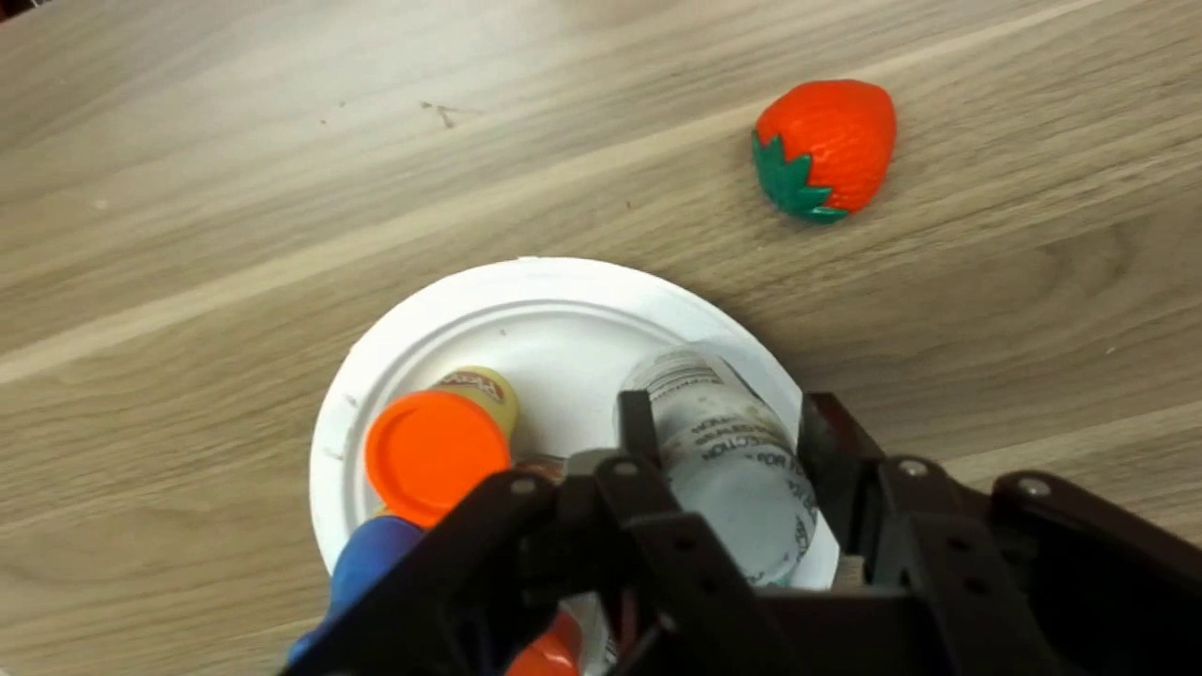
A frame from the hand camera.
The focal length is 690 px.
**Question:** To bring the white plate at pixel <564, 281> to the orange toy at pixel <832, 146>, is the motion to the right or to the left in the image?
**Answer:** right

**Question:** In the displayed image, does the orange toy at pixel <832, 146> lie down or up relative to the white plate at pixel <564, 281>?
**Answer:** up

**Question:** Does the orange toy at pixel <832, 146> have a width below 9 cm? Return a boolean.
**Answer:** True

